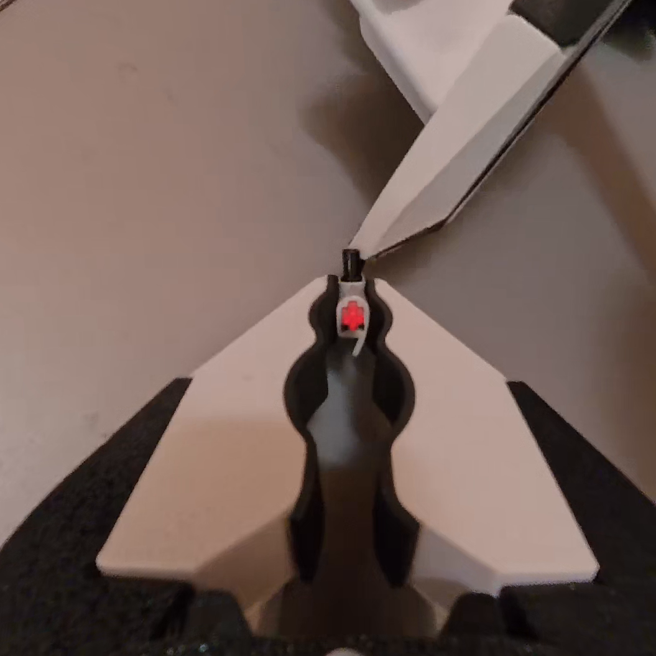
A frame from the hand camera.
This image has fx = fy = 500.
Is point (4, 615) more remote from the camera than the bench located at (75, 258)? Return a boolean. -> false
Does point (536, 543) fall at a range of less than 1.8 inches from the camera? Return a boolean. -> false
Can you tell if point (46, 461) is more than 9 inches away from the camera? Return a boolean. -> false
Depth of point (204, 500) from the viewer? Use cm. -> 7.4
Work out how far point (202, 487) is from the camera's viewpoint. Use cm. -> 7.6
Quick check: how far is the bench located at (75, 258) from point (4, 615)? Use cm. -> 9.0
